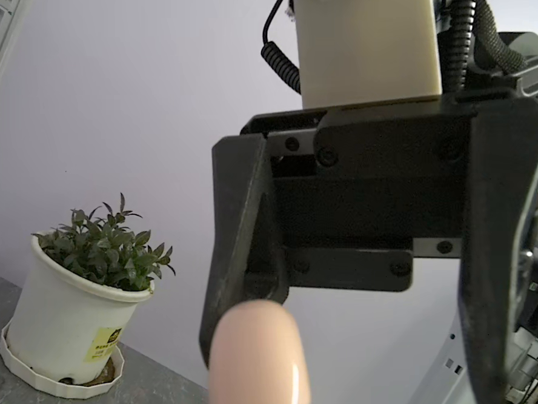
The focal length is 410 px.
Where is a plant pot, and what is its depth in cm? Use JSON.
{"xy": [70, 317], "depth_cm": 48.8}
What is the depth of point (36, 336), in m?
0.50
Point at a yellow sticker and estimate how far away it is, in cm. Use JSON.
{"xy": [106, 338], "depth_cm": 52.5}
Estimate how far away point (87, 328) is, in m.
0.50
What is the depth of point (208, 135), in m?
0.71
